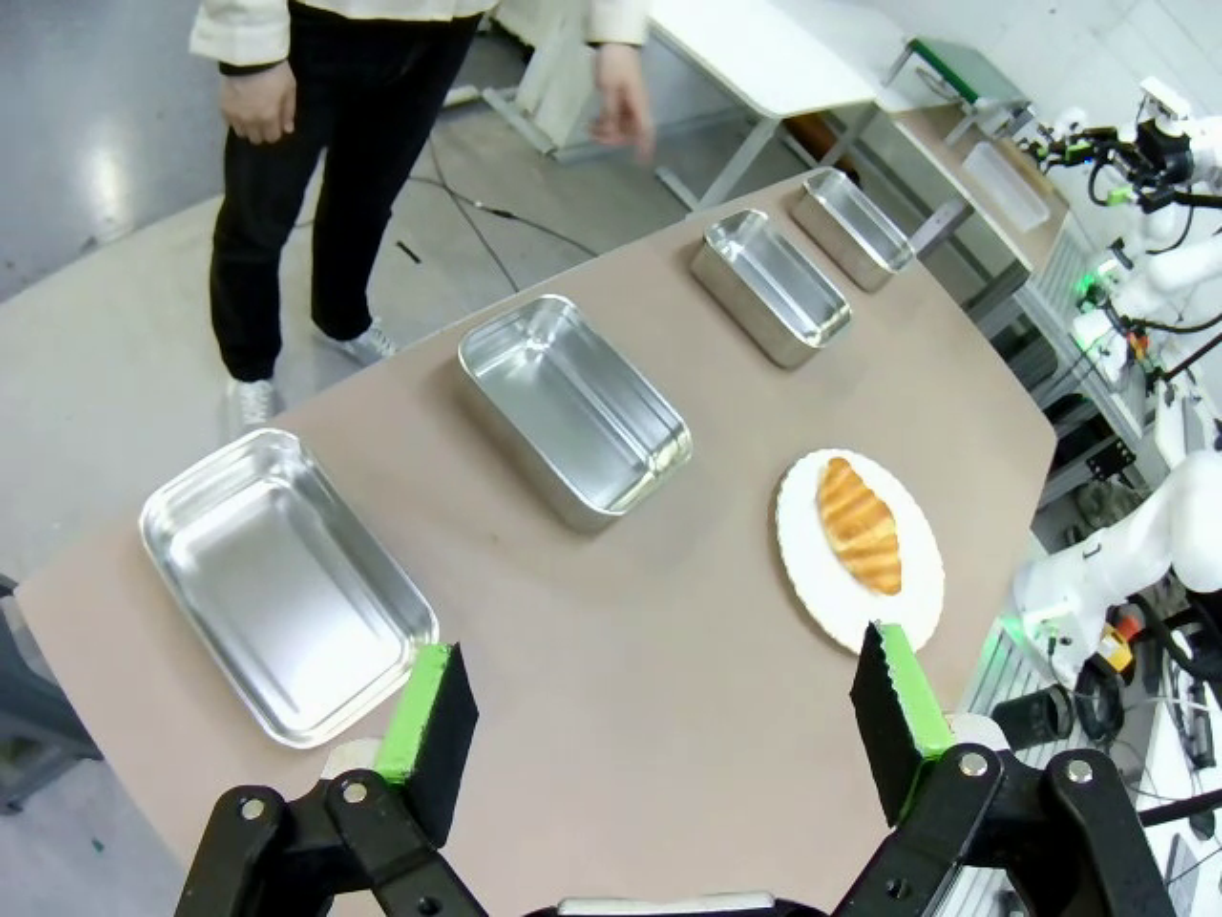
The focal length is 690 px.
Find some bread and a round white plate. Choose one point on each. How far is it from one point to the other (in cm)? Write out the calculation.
Bread: pixel (858, 524), depth ≈ 64.4 cm
Round white plate: pixel (795, 554), depth ≈ 62.7 cm
Offset across the image ≈ 7.4 cm
Depth offset = 64.4 - 62.7 = 1.7 cm
Total distance = √(offset across the image² + depth offset²) = √(7.4² + 1.7²) = 7.6 cm
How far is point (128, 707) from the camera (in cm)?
34.7
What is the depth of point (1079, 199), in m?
2.169
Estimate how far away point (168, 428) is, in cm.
119.5
